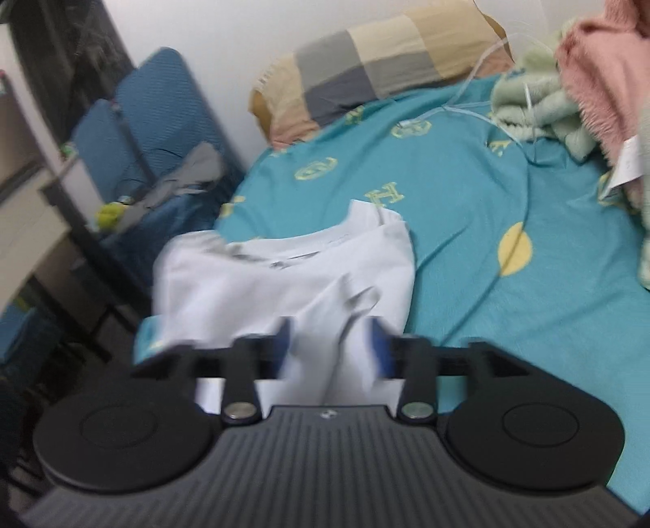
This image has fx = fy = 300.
> Checking: how far is the surface at 318,208 from my camera right now?
16 inches.
> distance the surface at 192,96 and the surface at 364,428
48 inches.
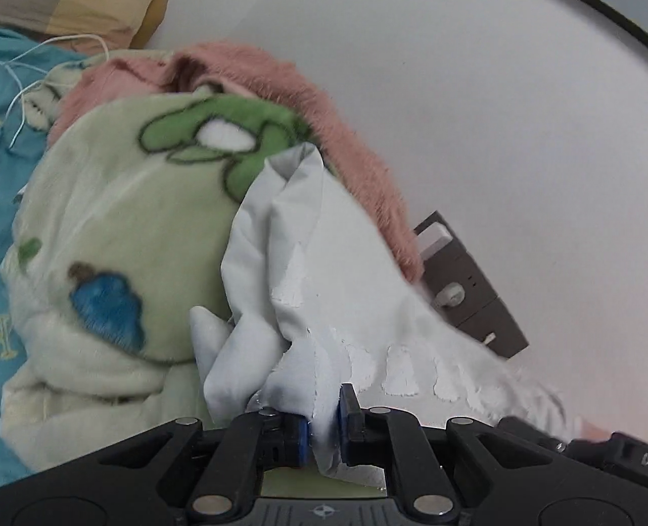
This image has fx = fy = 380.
> Checking: how far is the surface at 220,198 from my camera right now?
11 inches.
> distance the surface at 130,243 and the surface at 203,48
12 inches.
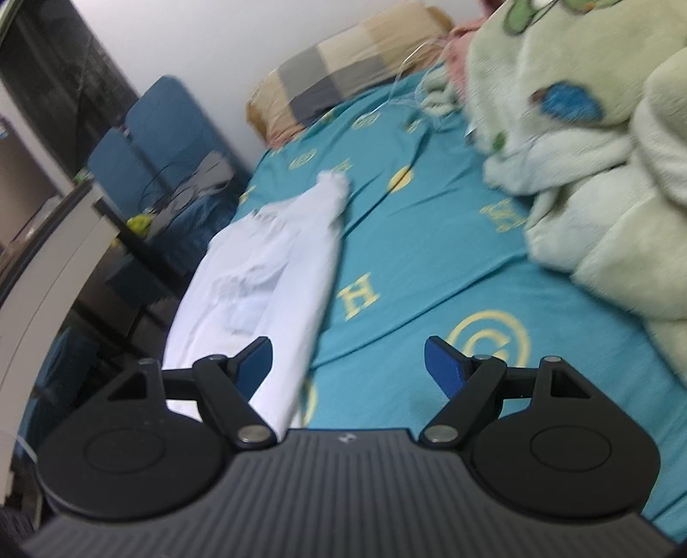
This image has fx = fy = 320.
> Checking: how far is the surface at 341,198 from my camera right now?
19 inches.
> distance the surface at 443,330 and the surface at 337,219
10 inches.
